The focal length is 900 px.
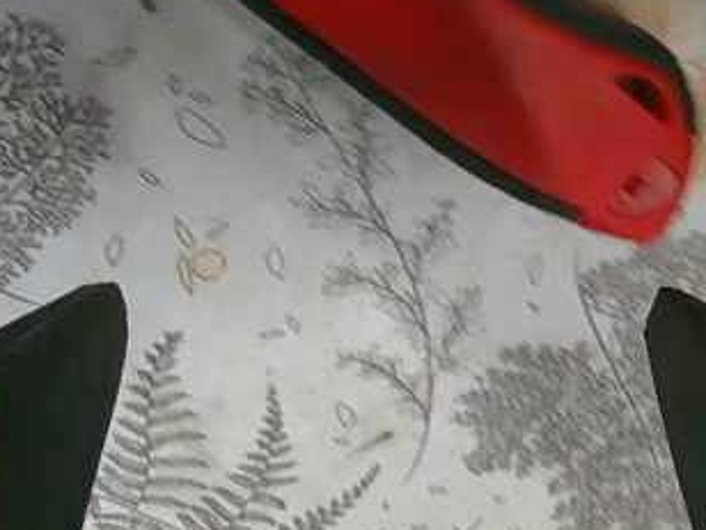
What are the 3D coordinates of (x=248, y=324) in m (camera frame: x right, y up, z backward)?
(-0.023, -0.013, -0.204)

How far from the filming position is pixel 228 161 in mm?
178

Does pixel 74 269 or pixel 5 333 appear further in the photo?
pixel 74 269

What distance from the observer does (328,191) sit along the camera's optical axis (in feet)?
0.61

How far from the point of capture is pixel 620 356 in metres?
0.24

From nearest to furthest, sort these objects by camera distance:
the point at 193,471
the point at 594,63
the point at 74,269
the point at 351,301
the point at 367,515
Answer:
the point at 594,63
the point at 74,269
the point at 351,301
the point at 193,471
the point at 367,515

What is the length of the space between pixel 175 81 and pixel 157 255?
3.9 cm

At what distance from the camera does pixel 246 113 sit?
0.567 ft

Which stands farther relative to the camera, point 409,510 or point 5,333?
point 409,510

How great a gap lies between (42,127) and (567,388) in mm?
148

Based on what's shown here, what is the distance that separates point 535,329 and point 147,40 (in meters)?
0.12

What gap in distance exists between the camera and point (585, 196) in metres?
0.17

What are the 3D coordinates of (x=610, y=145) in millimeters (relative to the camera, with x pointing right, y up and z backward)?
(49, 23, -167)

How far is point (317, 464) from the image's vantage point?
0.23 metres

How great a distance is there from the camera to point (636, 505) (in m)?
0.28

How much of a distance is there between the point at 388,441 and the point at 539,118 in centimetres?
10.7

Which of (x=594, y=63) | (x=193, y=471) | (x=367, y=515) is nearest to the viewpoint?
(x=594, y=63)

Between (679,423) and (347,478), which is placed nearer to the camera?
(679,423)

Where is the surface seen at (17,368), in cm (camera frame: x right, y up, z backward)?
(-4.0, -1.2, -11.1)

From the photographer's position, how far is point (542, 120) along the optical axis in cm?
16.1

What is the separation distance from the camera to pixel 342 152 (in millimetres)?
183

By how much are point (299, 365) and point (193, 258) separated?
0.133 feet

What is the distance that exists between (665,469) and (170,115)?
0.614 feet
